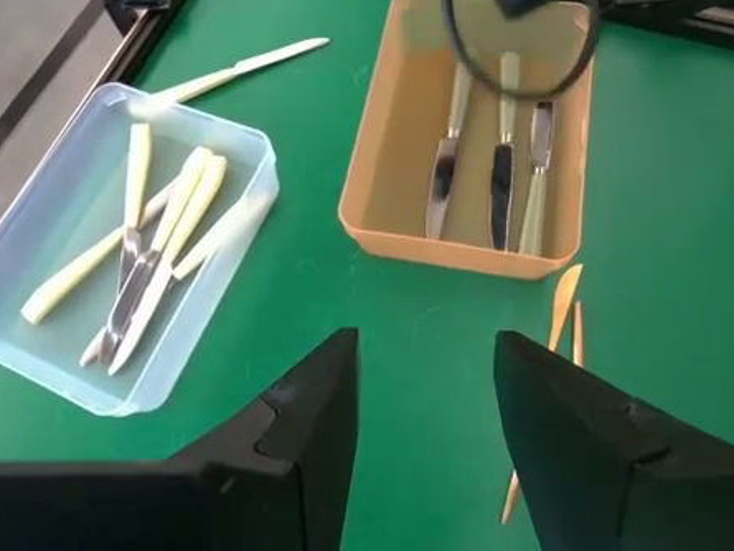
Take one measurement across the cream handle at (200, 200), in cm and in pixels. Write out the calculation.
Actual size: about 11.2 cm
Endpoints: (169, 263), (222, 157)
Size in the image = sqrt((222 - 169)^2 + (263 - 157)^2) = 119 px
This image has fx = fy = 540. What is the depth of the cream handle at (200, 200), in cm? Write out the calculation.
Depth = focal length * actual size / size in the image = 540 * 11.2 / 119 = 50.8 cm
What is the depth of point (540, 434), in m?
0.082
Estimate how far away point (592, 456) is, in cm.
6.7
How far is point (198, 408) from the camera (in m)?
0.441
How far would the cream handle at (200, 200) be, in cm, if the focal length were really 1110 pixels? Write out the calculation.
Depth = focal length * actual size / size in the image = 1110 * 11.2 / 119 = 104.5 cm
